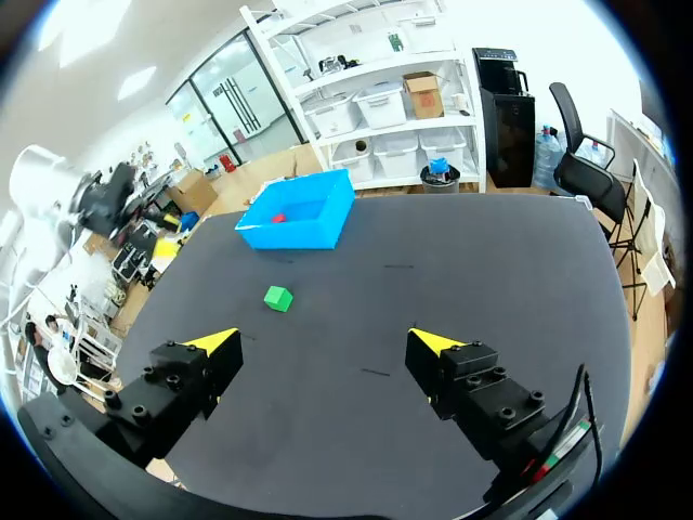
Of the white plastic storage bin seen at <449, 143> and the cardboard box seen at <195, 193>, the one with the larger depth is the cardboard box.
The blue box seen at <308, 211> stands 7.4 cm high.
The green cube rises 2.7 cm from the table.
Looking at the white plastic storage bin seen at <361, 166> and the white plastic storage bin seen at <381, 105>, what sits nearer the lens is the white plastic storage bin seen at <381, 105>.
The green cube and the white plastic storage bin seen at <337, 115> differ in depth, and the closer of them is the green cube.
